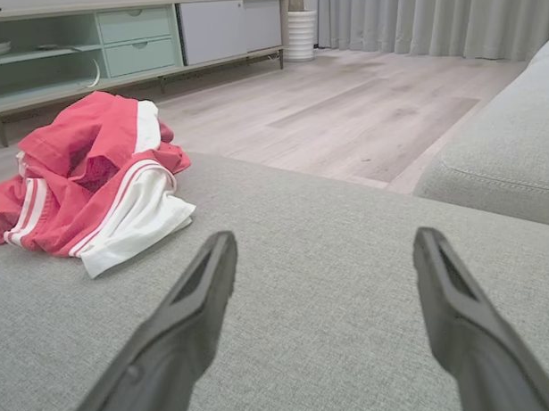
1. Of the spot at (190, 28) and the low TV cabinet at (104, 44), which one is farther from the camera?
spot at (190, 28)
2. From where this photo was taken, how far away is the spot at (124, 394)? Use feet. Digits only.
0.2
3. Check whether the spot at (144, 21) lies at a greater depth than the spot at (519, 39). (yes/no)
No.
